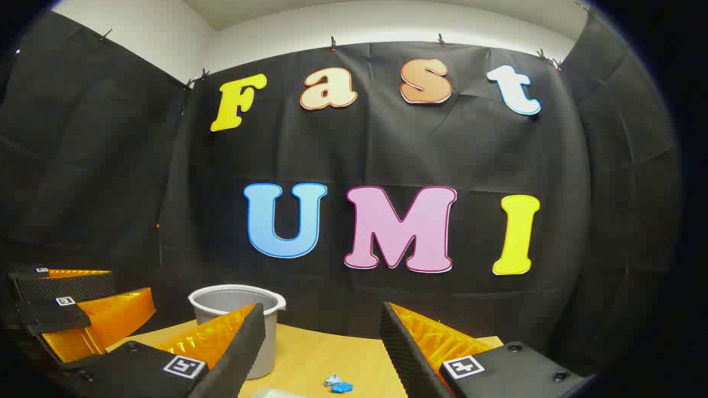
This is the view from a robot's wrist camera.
Judging by depth only, is the desktop near (x=318, y=370) nearer to the viewer than the spot at (x=250, y=272)? True or false? true
Which of the spot at (x=415, y=368) and the spot at (x=180, y=145) is the camera farther from? spot at (x=180, y=145)
Between the spot at (x=288, y=62) and the spot at (x=461, y=208), which is at greater depth? spot at (x=288, y=62)
At what distance from the camera does the spot at (x=435, y=66) appear (inches)? A rough figure will do. 32
For this image, determine the depth of the spot at (x=427, y=61). Measure in inches. A rough figure will do. 32
